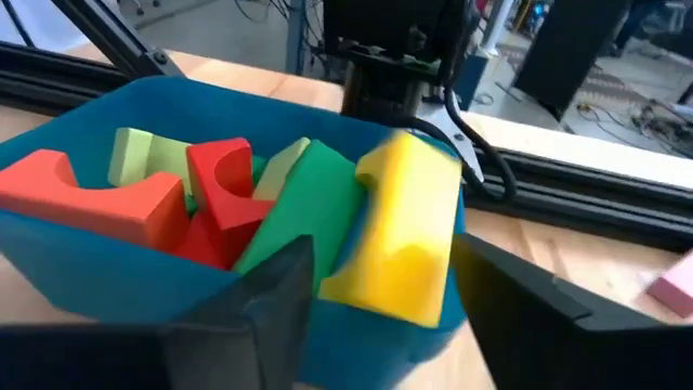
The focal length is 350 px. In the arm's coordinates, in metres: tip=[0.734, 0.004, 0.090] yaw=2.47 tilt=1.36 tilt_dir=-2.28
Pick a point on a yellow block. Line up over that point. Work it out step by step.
Yellow block: at (403, 226)
Spot straight below the gripper: (378, 251)
Error right in the image ≈ 0.004 m
Error up in the image ≈ -0.003 m
Image right, in the arm's axes = (cos(yaw), sin(yaw)) = (cos(2.47), sin(2.47)) = (-0.783, 0.622)
Image up, in the arm's axes = (-sin(yaw), cos(yaw)) = (-0.622, -0.783)
Move = error right × image right + error up × image up = 0.004 × (-0.783, 0.622) + (-0.003) × (-0.622, -0.783) = (-0.001, 0.005) m
Target = tip + move = (0.734, 0.004) + (-0.001, 0.005) = (0.733, 0.009) m
Distance to move = √((-0.001)² + 0.005²) = 0.005 m
Lined up before the move (within 0.02 m)? 0.005 < 0.02, so yes
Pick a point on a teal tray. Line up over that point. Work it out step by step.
Teal tray: at (99, 275)
Spot straight below the gripper: (378, 251)
Error right in the image ≈ -0.093 m
Error up in the image ≈ 0.004 m
Image right, in the arm's axes = (cos(yaw), sin(yaw)) = (cos(2.47), sin(2.47)) = (-0.783, 0.622)
Image up, in the arm's axes = (-sin(yaw), cos(yaw)) = (-0.622, -0.783)
Move = error right × image right + error up × image up = -0.093 × (-0.783, 0.622) + 0.004 × (-0.622, -0.783) = (0.070, -0.061) m
Target = tip + move = (0.734, 0.004) + (0.070, -0.061) = (0.804, -0.057) m
Distance to move = √(0.070² + (-0.061)²) = 0.093 m
Lined up before the move (within 0.02 m)? 0.093 ≥ 0.02, so no
